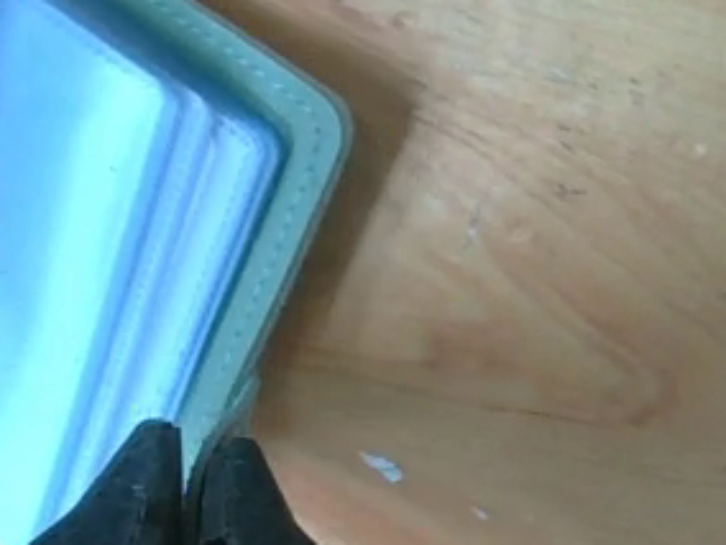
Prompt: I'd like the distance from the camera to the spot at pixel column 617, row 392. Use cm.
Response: 14.3 centimeters

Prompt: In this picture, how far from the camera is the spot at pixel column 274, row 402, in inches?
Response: 6.6 inches

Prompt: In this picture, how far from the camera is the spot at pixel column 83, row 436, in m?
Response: 0.178 meters

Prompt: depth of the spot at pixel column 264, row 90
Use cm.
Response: 14.9 centimeters

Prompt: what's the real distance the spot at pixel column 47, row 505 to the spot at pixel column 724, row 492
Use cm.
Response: 11.0 centimeters

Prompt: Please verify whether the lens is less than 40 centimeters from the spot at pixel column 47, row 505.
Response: Yes

